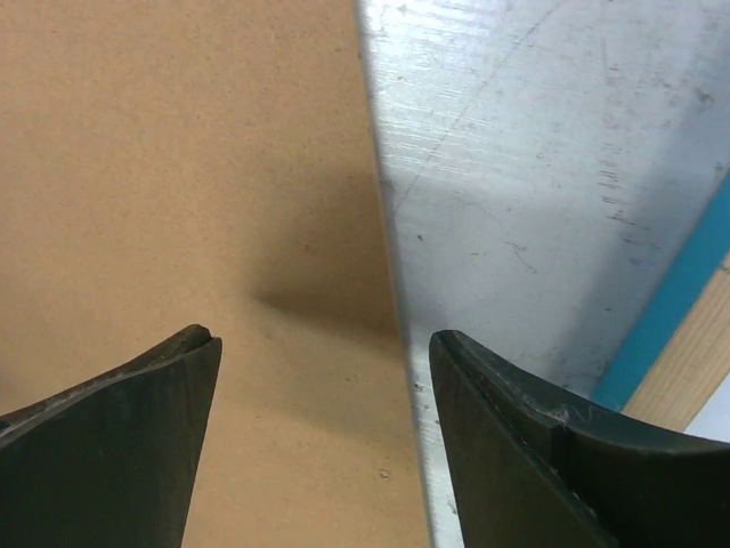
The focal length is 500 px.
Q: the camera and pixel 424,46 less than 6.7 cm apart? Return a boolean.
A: false
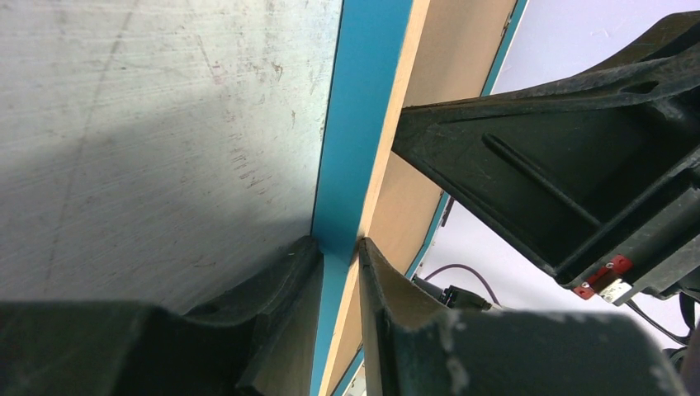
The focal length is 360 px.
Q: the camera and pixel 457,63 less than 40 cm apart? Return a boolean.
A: true
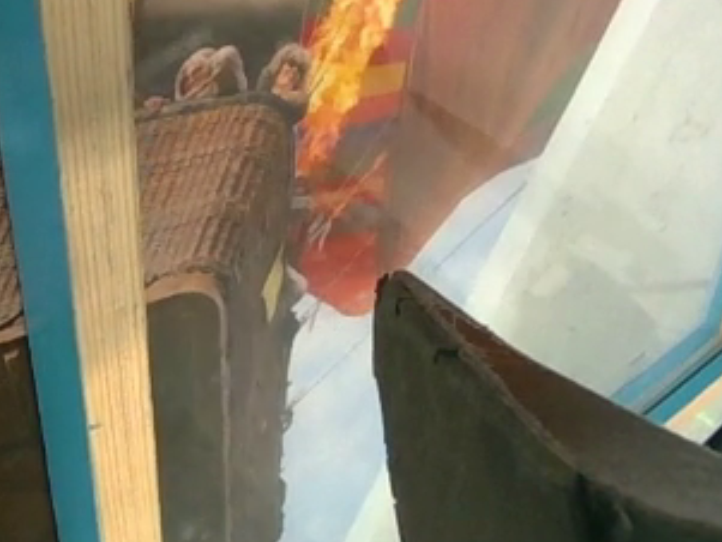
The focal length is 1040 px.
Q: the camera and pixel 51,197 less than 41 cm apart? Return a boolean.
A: true
